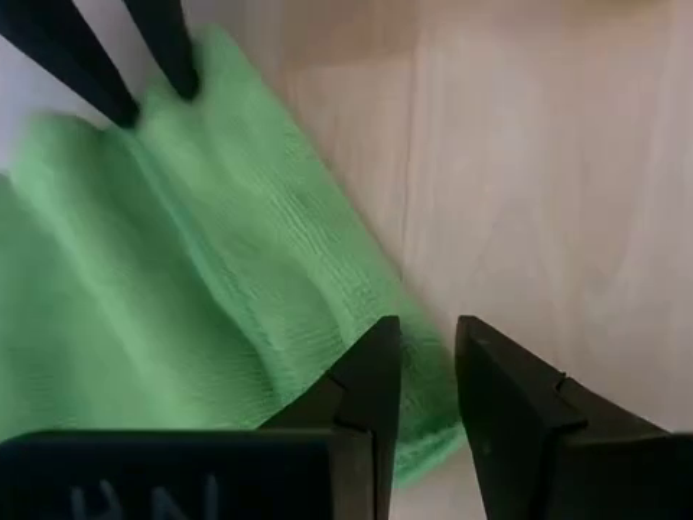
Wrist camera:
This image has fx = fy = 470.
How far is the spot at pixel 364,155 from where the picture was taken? about 14.3 cm
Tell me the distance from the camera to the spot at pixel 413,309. about 12.8 cm
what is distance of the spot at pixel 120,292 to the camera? about 15.2 cm
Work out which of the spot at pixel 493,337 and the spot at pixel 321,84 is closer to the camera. the spot at pixel 493,337
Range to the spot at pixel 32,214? about 17.4 cm
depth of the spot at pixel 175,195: about 15.8 cm
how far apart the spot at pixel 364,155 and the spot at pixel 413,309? about 5.0 cm
